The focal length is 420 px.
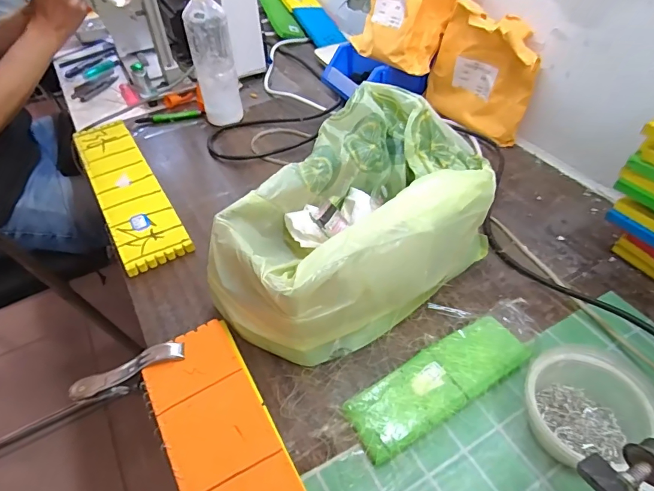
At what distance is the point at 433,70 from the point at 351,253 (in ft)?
1.523

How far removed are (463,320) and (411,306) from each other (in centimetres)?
5.5

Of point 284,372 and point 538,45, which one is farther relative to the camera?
point 538,45

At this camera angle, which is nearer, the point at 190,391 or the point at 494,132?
the point at 190,391

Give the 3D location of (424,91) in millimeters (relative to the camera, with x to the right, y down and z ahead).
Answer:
(167, -264, 725)

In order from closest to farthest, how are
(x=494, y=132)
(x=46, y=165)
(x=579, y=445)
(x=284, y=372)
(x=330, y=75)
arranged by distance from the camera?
(x=579, y=445) < (x=284, y=372) < (x=494, y=132) < (x=330, y=75) < (x=46, y=165)

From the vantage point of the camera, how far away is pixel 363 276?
1.217ft

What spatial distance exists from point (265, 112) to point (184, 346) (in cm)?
47.3

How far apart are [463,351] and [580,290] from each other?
162 mm

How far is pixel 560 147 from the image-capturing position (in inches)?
23.99

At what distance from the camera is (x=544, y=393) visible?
14.42 inches

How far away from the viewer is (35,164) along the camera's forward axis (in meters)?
0.838

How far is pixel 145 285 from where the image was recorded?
491 mm

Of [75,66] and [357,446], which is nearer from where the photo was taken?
[357,446]

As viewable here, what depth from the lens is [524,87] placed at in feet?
1.939

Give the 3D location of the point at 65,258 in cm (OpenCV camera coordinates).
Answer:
(-50.5, 2.5, 81.8)

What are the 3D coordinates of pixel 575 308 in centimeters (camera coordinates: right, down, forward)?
(26.5, 6.7, 45.2)

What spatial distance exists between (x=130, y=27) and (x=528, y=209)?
0.814 m

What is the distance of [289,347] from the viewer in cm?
39.0

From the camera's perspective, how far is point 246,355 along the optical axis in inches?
16.61

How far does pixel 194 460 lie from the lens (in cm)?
33.4

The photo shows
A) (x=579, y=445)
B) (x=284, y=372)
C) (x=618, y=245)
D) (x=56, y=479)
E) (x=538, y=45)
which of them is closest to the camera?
(x=579, y=445)

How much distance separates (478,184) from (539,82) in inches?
10.72
